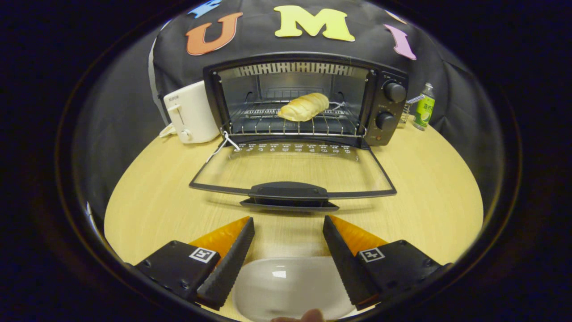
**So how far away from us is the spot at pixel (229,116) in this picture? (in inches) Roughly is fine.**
9

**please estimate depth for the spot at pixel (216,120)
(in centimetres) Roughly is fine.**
23

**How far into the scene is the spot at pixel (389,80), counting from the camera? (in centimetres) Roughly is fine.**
14

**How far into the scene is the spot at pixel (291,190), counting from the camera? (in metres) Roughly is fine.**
0.14

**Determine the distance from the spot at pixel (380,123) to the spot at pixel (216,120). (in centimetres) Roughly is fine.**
28

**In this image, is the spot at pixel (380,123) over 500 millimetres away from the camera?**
no

